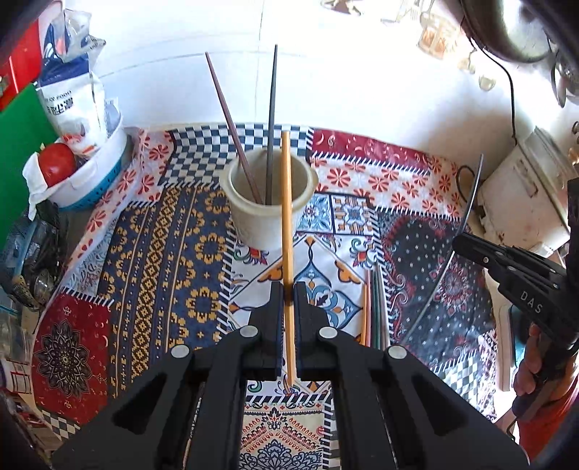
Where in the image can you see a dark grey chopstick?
[271, 108]

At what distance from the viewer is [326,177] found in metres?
0.354

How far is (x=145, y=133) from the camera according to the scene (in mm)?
247

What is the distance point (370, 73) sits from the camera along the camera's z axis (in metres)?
0.252

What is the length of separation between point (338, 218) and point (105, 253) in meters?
0.348

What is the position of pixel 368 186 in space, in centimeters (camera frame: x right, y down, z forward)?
(13.2, -8.0, 35.6)

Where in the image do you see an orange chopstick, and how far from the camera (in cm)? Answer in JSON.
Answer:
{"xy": [286, 216], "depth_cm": 11.9}

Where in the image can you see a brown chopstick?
(230, 123)

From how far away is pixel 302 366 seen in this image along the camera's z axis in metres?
0.067

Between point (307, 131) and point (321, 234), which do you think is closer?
point (321, 234)

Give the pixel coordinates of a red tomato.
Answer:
(56, 162)

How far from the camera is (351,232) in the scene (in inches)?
12.06

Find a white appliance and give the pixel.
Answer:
[524, 195]

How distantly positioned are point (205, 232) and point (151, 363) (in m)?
0.182

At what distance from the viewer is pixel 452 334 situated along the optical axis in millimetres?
245

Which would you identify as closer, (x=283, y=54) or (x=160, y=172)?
(x=283, y=54)

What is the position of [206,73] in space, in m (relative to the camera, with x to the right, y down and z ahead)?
(-0.123, -0.234, 0.248)

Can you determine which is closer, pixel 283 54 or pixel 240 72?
pixel 283 54

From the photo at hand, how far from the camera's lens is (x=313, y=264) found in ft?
0.905

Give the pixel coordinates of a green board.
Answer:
(21,144)

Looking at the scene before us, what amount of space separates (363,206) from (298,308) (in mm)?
272

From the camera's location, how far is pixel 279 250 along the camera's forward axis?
0.921 ft

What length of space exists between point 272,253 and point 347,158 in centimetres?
22.1
